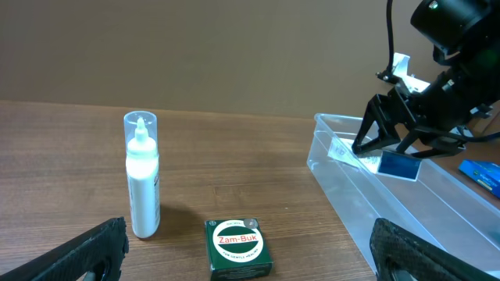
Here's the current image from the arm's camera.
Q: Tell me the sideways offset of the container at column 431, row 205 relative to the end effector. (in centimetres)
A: 26 to the right
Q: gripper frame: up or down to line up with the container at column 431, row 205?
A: down
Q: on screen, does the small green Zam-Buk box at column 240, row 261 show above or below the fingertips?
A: below
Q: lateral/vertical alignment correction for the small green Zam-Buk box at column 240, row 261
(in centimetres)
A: 1 to the left, 15 down
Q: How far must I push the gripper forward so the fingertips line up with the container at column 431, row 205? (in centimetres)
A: 21
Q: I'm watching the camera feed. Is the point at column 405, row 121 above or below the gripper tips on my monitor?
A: above
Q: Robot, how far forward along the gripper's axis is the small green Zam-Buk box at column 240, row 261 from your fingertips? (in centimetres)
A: 11
